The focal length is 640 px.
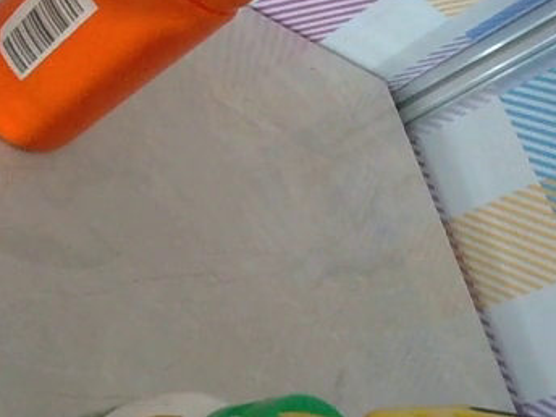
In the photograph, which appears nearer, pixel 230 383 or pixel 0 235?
pixel 0 235

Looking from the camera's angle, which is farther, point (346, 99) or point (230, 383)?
point (346, 99)

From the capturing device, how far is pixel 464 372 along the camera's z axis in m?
0.46

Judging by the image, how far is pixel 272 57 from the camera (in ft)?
1.39

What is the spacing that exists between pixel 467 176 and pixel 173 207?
1.344ft

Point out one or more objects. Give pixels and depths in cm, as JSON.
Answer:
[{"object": "orange bottle", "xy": [104, 0], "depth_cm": 17.4}]

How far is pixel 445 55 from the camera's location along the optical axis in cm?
60.0

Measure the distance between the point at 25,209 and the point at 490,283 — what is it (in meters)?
0.48

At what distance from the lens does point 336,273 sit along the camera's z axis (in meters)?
0.37

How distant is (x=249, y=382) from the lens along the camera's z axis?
26.7 cm

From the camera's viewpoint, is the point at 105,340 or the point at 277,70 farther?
the point at 277,70

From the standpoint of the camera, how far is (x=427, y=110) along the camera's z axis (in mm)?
625

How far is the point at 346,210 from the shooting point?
0.41m

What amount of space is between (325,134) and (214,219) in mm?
164

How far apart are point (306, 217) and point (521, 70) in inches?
13.00

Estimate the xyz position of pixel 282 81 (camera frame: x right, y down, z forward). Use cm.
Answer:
(0.2, -8.3, 41.8)

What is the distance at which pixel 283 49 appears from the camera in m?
0.44

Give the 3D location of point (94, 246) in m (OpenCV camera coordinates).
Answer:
(-0.068, 0.014, 0.229)
